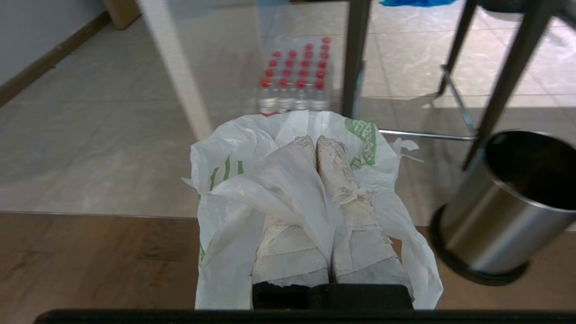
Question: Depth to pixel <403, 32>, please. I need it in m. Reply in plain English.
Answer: 1.585 m or so.

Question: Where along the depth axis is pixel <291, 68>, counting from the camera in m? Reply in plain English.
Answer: 1.015 m.

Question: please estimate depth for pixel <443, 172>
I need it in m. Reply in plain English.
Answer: I'd estimate 0.903 m.

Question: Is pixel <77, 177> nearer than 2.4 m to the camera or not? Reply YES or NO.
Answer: YES

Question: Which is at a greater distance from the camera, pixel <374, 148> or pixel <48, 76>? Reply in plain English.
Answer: Pixel <48, 76>, I'd say.

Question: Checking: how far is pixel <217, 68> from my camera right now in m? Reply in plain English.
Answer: Close to 0.637 m.

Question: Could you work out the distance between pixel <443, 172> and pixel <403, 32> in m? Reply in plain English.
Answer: Somewhere around 1.025 m.

